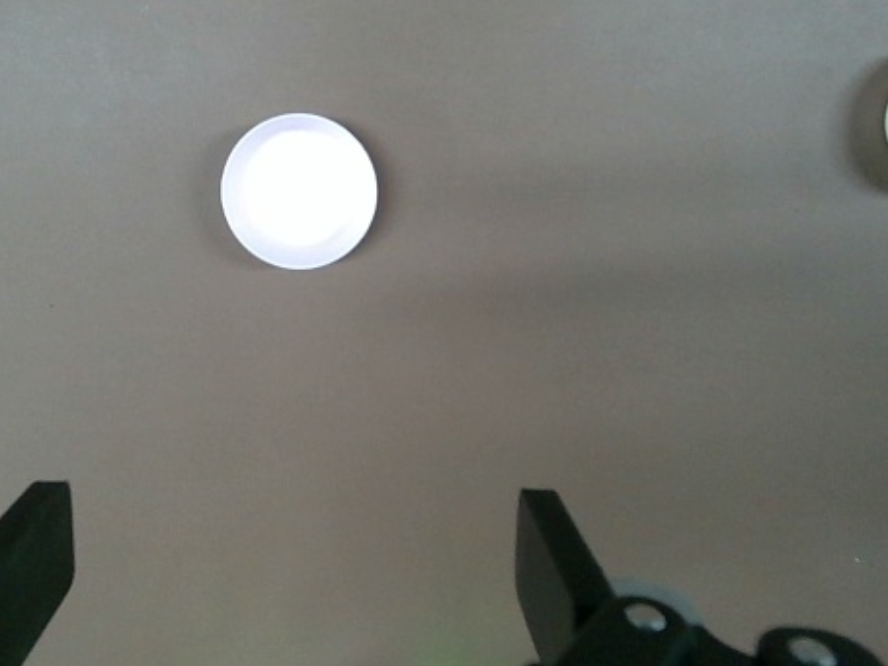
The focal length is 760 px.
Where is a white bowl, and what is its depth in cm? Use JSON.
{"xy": [301, 178], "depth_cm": 61.4}
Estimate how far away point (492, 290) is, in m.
0.637
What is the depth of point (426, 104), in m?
0.612
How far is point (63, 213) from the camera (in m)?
0.619
